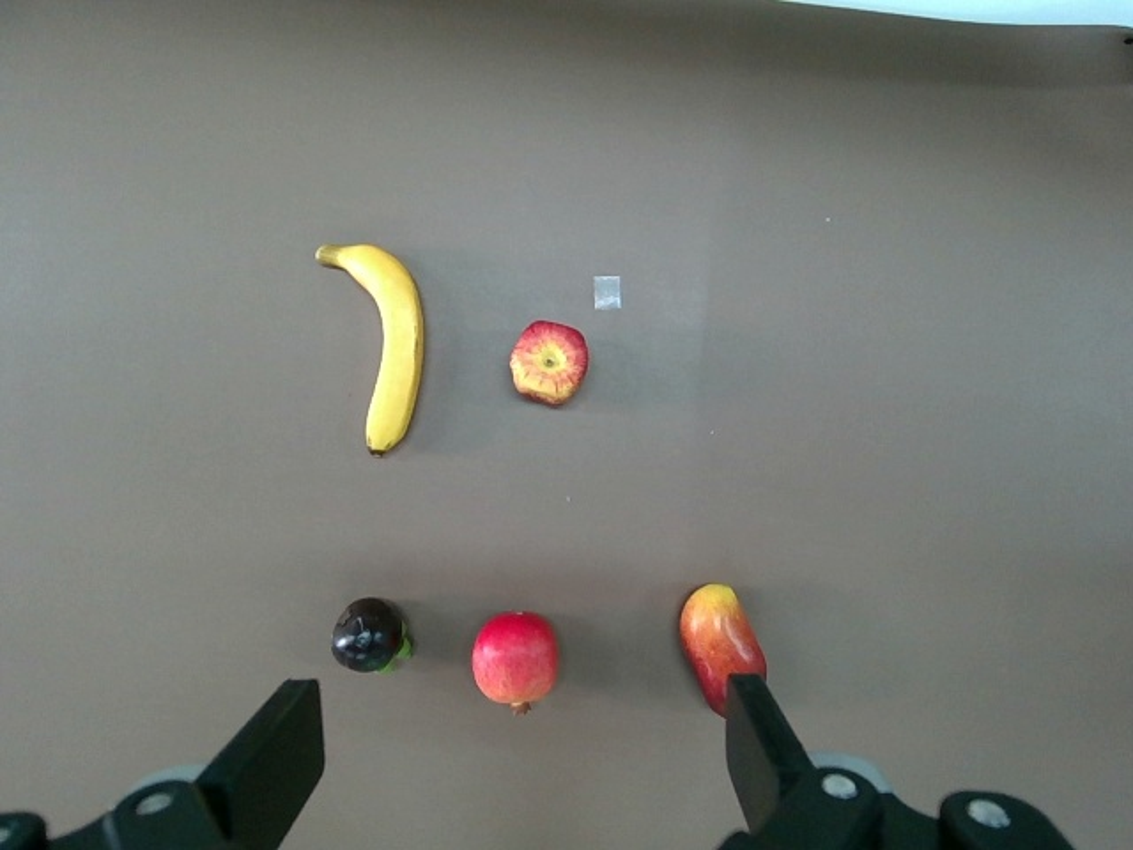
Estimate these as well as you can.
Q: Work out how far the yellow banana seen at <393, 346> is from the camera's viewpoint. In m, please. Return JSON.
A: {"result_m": 0.590}
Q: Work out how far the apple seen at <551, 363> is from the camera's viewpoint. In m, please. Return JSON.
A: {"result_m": 0.573}
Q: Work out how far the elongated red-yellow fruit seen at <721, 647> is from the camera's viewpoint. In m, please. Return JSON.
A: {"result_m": 0.591}
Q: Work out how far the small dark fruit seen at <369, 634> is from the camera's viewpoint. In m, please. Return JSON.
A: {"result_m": 0.579}
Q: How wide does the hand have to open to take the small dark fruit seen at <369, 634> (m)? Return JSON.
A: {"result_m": 0.066}
